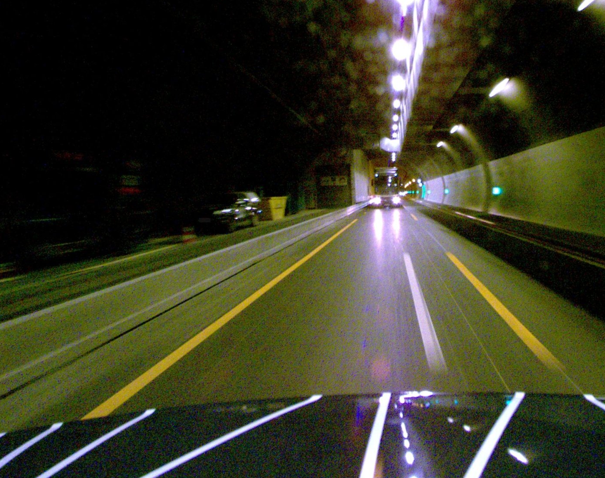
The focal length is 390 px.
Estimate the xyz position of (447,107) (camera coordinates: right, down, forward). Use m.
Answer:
(7.87, -7.13, 19.93)

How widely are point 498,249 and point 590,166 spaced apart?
155 inches

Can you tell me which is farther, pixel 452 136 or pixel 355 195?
pixel 355 195

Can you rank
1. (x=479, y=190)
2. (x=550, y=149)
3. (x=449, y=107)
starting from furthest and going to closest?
(x=479, y=190) → (x=449, y=107) → (x=550, y=149)

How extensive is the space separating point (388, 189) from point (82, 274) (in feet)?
100

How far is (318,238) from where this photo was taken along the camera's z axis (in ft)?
49.8

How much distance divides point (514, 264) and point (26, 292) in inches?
380

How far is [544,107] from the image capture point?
11109 mm

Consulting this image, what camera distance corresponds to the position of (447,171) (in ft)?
122

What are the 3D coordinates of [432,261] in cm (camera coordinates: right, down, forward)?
(299, 55, 878)

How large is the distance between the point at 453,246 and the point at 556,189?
17.2ft

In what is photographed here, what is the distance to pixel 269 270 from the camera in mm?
9394

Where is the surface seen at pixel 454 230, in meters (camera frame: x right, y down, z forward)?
(6.04, -0.27, 14.94)

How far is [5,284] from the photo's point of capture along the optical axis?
990cm

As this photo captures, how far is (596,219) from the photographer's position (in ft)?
31.7

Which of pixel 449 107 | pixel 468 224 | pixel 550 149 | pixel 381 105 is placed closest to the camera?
pixel 550 149

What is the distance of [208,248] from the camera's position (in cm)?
1414

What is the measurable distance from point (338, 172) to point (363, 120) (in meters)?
10.9

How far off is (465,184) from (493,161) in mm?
10032

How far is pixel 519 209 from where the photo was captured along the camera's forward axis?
16.1m

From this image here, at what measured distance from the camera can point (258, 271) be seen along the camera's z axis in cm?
946

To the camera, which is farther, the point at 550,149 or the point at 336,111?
the point at 336,111
